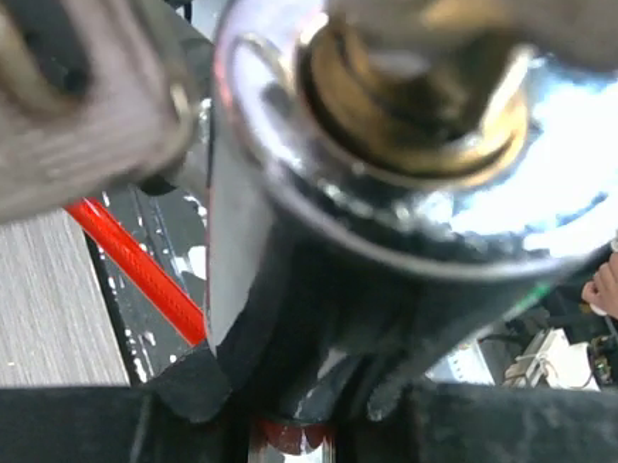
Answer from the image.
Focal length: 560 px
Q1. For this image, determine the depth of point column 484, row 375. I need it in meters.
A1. Estimated at 0.807 m.

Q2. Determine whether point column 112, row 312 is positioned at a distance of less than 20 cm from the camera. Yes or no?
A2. no

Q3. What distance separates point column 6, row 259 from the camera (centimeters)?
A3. That's 32.6 cm.

